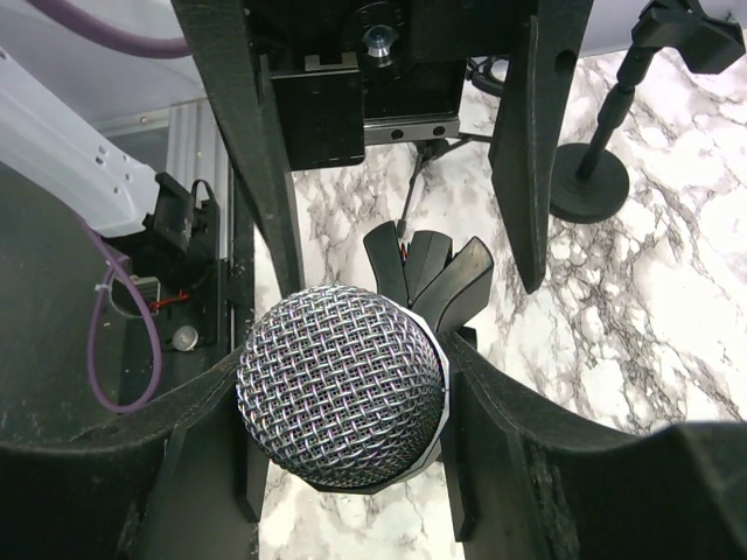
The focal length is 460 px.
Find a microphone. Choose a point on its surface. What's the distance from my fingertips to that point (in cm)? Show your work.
Where the fingertips would meet: at (357, 343), depth ~ 14.9 cm
Microphone: at (343, 382), depth ~ 8.8 cm
Forward = object depth - fingertip depth = 8.8 - 14.9 = -6.1 cm
Right of the fingertips ~ 0.0 cm
Down from the fingertips ~ -0.1 cm
Distance = sqrt(forward**2 + right**2 + down**2) = sqrt((-6.1)**2 + 0.0**2 + (-0.1)**2) = 6.1 cm
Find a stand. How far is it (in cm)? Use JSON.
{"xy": [590, 175], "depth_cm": 52.6}
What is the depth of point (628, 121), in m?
0.585
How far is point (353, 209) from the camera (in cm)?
57.7
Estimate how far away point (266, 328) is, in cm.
9.5
